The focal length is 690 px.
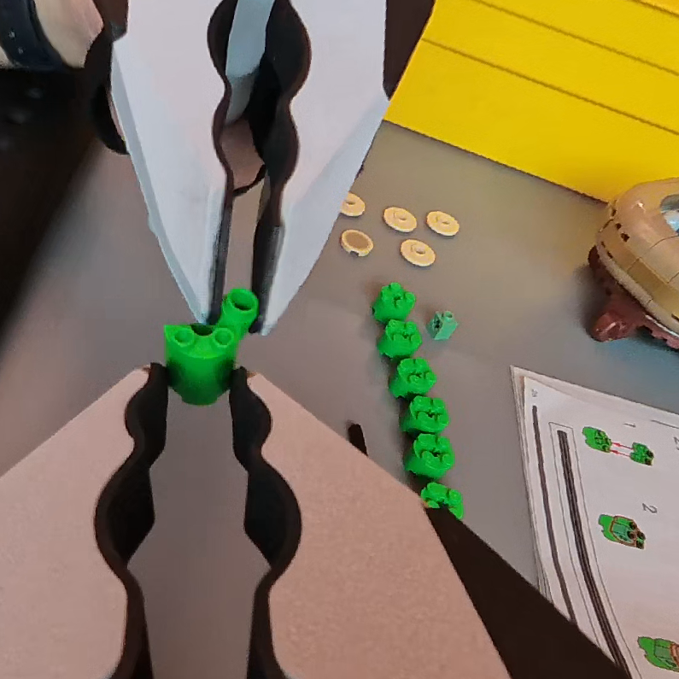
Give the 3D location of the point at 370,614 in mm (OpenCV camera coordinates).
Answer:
(3, 32, 77)

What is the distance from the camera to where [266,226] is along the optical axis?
148 millimetres

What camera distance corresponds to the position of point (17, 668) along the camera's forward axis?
63mm

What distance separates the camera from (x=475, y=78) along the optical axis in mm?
413

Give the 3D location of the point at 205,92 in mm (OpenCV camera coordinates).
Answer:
(-31, -52, 153)

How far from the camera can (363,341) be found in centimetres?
30.4

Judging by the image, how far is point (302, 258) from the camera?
151 millimetres

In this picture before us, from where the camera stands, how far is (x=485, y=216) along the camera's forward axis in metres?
0.408

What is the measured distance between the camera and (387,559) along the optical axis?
8.6 centimetres

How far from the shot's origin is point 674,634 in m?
0.249

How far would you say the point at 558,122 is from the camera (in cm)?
42.8
